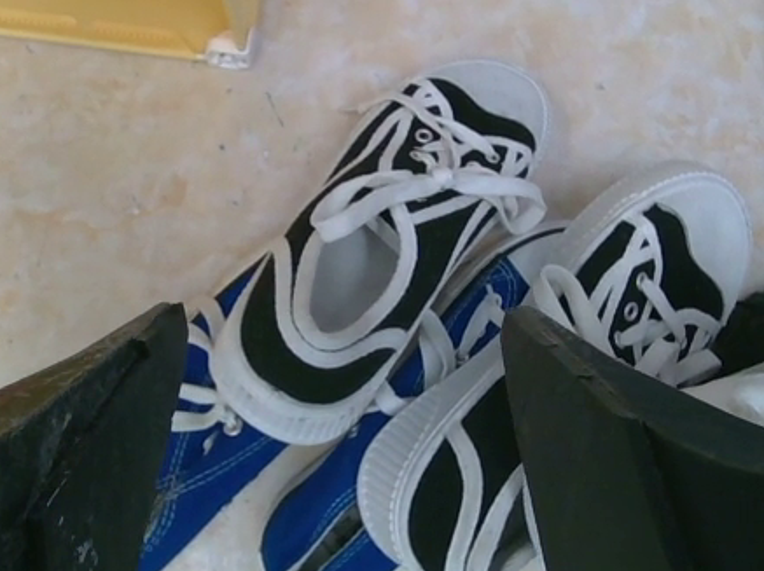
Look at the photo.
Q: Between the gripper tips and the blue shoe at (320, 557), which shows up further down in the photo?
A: the blue shoe at (320, 557)
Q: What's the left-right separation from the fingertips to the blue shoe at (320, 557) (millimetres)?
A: left by 15
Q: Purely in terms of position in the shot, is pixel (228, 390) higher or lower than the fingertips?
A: lower
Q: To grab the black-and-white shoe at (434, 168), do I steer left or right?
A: right
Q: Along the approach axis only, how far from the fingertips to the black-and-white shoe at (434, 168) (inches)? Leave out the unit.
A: 5.5
